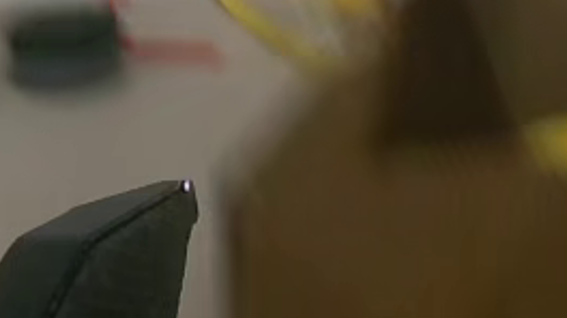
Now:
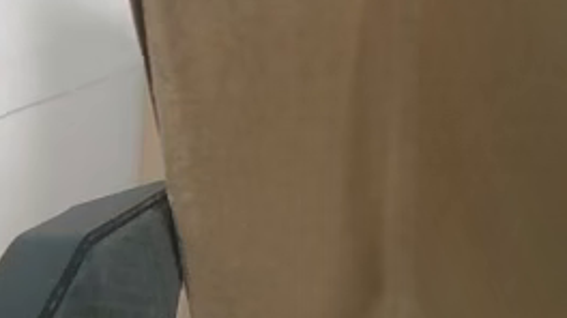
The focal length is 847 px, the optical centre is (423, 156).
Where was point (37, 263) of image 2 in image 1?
on the gripper
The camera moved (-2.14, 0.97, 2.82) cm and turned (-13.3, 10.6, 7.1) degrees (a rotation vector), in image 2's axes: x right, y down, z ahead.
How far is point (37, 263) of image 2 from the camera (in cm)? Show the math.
In image 1: it moves with the camera, so can't triangulate
Estimated depth ≈ 7.2 cm
